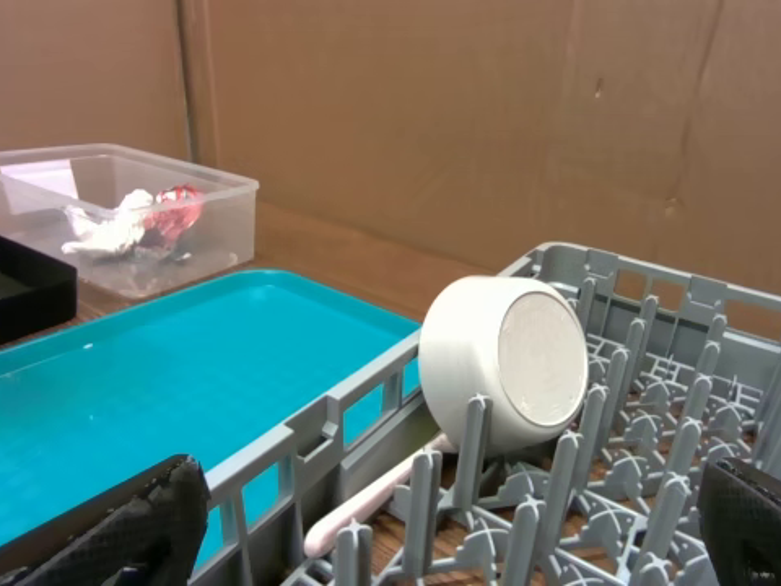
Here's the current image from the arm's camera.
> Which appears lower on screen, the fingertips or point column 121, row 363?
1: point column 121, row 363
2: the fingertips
2
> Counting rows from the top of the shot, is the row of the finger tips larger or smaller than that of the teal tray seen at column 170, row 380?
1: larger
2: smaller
1
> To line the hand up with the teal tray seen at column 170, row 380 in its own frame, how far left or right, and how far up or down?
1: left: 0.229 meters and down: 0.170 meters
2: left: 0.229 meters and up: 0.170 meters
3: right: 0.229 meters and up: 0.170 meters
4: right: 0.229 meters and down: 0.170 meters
1
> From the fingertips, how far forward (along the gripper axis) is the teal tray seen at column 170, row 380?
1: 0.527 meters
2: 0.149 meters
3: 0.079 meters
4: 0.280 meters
4
